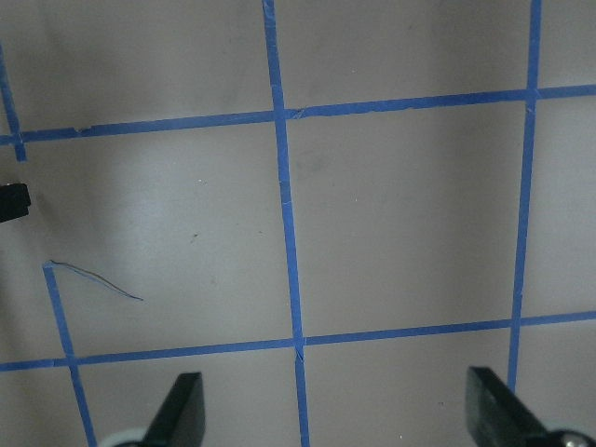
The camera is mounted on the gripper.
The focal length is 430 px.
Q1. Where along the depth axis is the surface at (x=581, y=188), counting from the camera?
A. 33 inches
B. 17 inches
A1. B

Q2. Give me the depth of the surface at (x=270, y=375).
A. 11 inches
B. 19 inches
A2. B

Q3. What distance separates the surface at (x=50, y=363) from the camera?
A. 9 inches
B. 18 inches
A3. B

